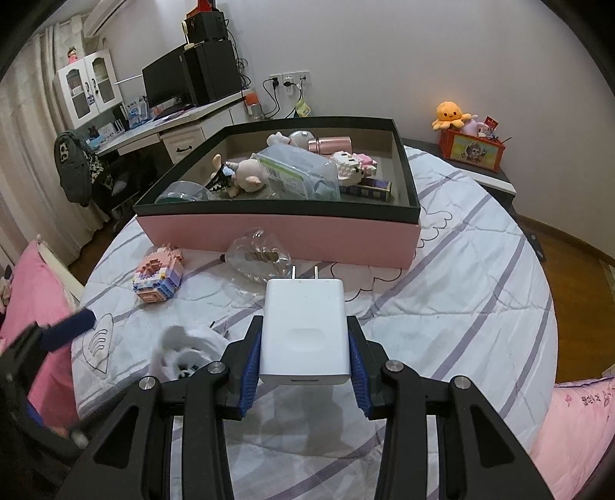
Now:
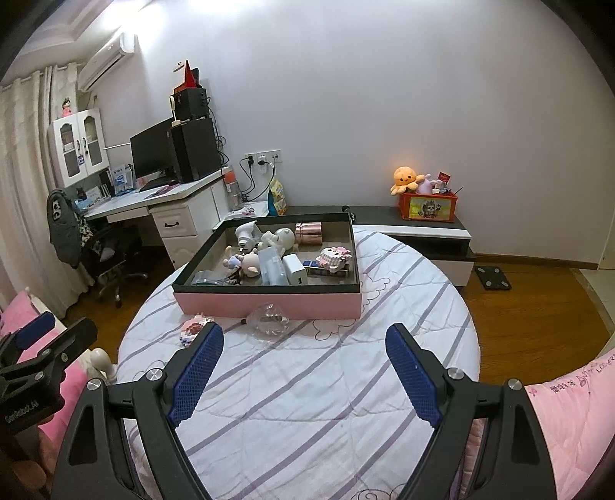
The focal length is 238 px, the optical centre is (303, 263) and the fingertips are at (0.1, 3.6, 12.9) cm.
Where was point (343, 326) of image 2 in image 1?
[381, 280]
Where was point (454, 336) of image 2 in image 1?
[538, 323]
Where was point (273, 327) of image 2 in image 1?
[263, 271]
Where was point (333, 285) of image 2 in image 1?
[370, 206]
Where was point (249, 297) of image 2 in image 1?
[232, 219]
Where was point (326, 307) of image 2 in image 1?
[355, 243]
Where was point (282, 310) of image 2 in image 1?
[279, 243]
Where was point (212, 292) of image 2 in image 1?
[182, 213]
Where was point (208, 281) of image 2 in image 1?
[179, 196]
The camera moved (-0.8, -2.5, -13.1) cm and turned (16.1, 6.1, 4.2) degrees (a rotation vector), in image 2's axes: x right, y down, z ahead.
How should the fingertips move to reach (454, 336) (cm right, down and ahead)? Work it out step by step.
Match in image 1: (538, 323)
Lens distortion: too large to triangulate
Estimated depth ≈ 25.3 cm
Right of the camera ≈ 19.6 cm
Down from the camera ≈ 9.5 cm
From the fingertips = (right, down, depth) − fingertips = (19.6, 9.5, 25.3) − (0.1, 3.6, 12.9) = (19.5, 5.9, 12.4) cm
Between the fingers? no
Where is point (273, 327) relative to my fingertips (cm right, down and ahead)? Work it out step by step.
Match in image 1: (263, 271)
Lens distortion: small
Without the rotation = (263, 271) rotated by (-16.1, -6.1, -4.2) degrees = (237, 346)
Disparity in x = 237 − 273 = -36 px
Pixels from centre = 237 − 303 = -66 px
Depth = (focal length × move right − pixels from centre × move ahead) / disparity = (238 × (-0.8) − (-66) × (-13.1)) / (-36) = (-190.4 − 864.6) / (-36) = -1055 / (-36) = 29.3 cm
Right of the camera ≈ -3.8 cm
Down from the camera ≈ 8.1 cm
From the fingertips = (right, down, depth) − fingertips = (-3.8, 8.1, 29.3) − (0.1, 3.6, 12.9) = (-3.9, 4.5, 16.4) cm
Between the fingers? no
